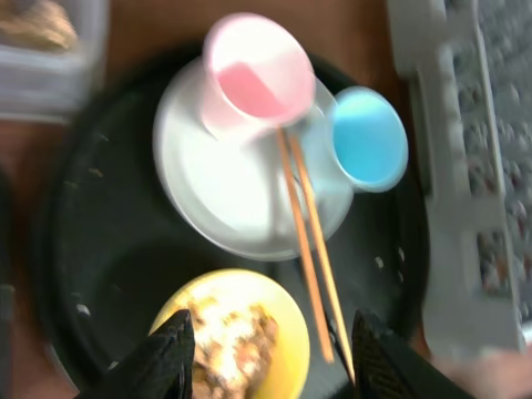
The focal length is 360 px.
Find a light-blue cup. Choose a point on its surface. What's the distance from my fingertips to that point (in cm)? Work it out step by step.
Where the fingertips would meet: pixel (271, 327), depth ≈ 9.5 cm
Light-blue cup: pixel (355, 150), depth ≈ 30.8 cm
Ahead = object depth − fingertip depth = 30.8 − 9.5 = 21.3 cm
Right of the fingertips ≈ 6.9 cm
Down from the fingertips ≈ -7.7 cm
Straight-line distance = √(ahead² + right² + down²) = √(21.3² + 6.9² + (-7.7)²) = 23.7 cm
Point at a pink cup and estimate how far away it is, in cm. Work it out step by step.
Pixel: (258, 88)
Edges: (206, 76), (314, 82)
Size in the image = √((314 − 206)² + (82 − 76)²) = 108 px
Actual size ≈ 7.9 cm
Depth = focal length × actual size ÷ size in the image = 360 × 7.9 ÷ 108 = 26.3 cm
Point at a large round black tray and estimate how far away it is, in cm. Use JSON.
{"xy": [121, 251], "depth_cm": 28.0}
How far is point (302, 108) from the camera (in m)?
0.264
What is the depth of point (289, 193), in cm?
32.9
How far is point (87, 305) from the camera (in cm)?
26.5
